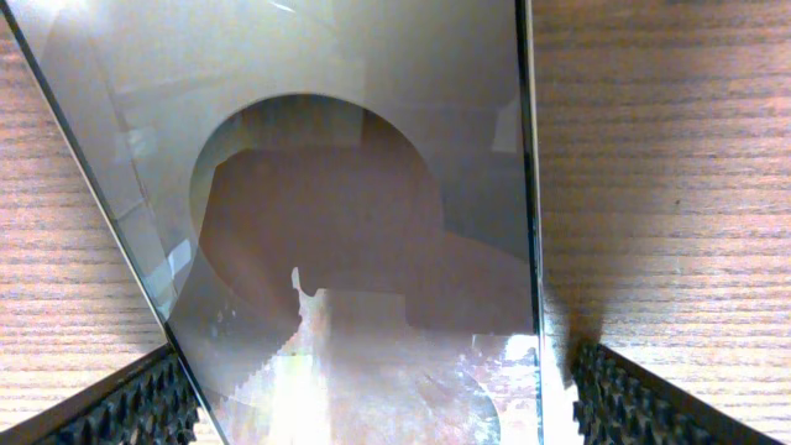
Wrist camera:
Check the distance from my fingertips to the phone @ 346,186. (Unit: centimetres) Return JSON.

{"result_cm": 4.6}

